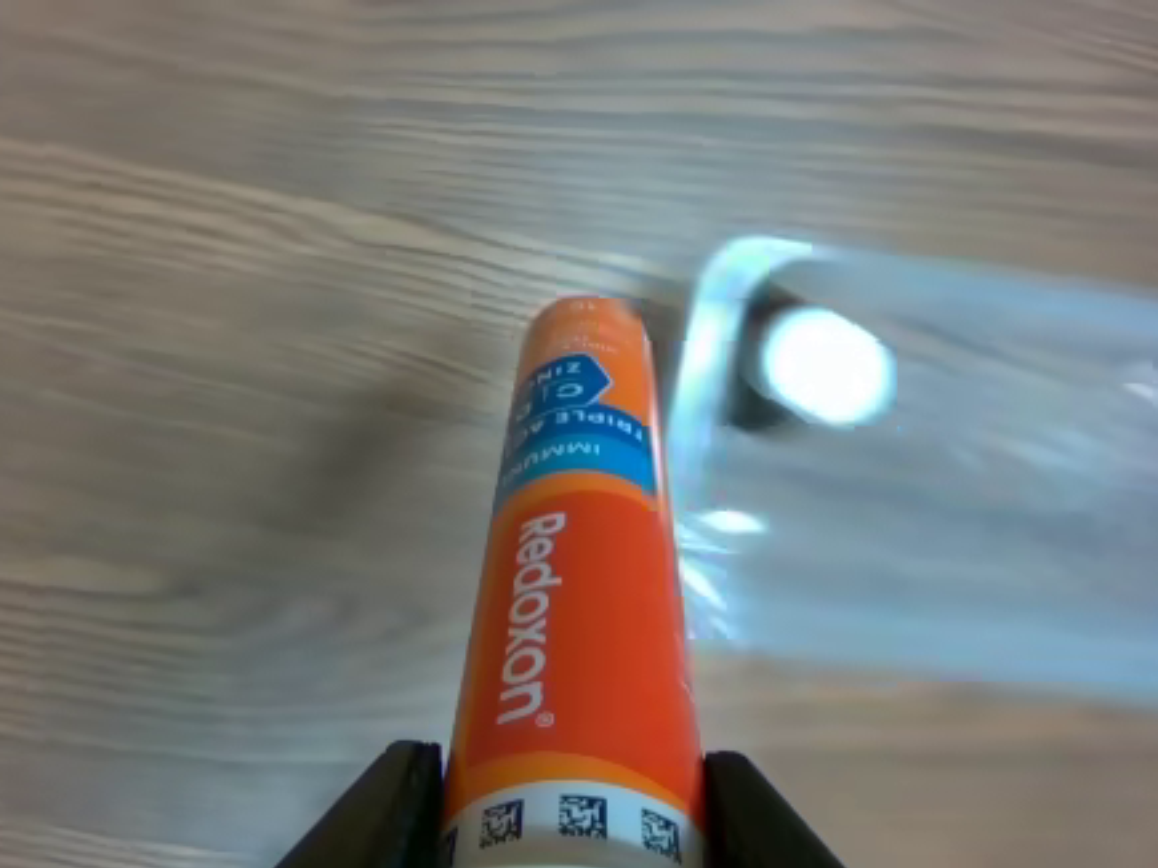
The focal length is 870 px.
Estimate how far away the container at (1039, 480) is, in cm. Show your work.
True span: about 18.0 cm
Edges: (1021, 683), (1088, 287)
Span in the image = sqrt((1088 - 1021)^2 + (683 - 287)^2) = 402 px
Depth = focal length * true span / span in the image = 870 * 18.0 / 402 = 39.0 cm
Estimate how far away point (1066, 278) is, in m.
0.370
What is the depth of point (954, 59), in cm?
35.1
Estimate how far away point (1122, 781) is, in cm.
41.2
